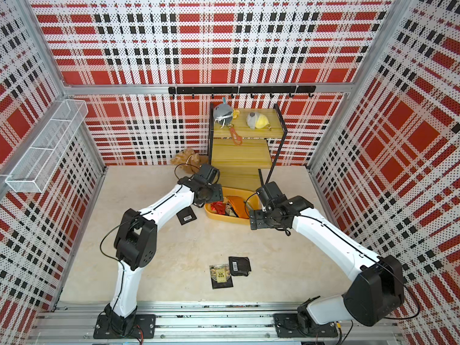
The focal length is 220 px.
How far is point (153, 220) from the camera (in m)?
0.545
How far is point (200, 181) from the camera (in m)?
0.743
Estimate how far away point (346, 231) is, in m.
1.002
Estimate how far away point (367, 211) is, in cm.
88.2
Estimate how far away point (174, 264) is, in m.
0.897
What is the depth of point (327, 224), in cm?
51.9
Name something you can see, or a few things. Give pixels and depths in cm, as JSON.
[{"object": "red orange small tool", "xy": [237, 139], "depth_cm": 86.2}, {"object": "black folded tea bag", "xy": [239, 266], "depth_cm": 88.5}, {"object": "yellow white plush toy", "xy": [255, 120], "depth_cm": 86.6}, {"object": "grey plush toy", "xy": [223, 112], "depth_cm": 87.0}]
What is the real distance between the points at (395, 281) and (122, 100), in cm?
106.5
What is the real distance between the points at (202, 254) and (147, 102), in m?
0.702
